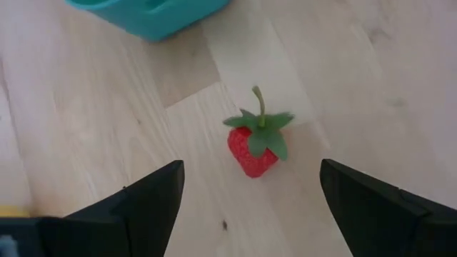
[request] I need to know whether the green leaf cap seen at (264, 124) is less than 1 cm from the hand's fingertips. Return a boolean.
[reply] false
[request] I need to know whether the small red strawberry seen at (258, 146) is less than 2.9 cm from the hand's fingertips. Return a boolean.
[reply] true
